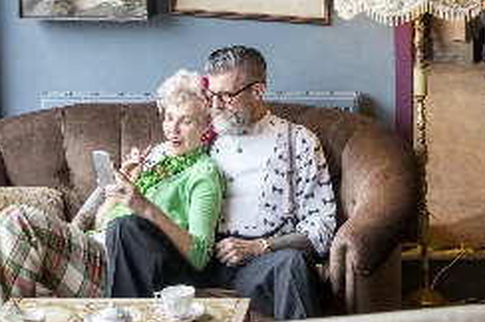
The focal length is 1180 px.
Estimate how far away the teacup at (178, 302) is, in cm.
293.8
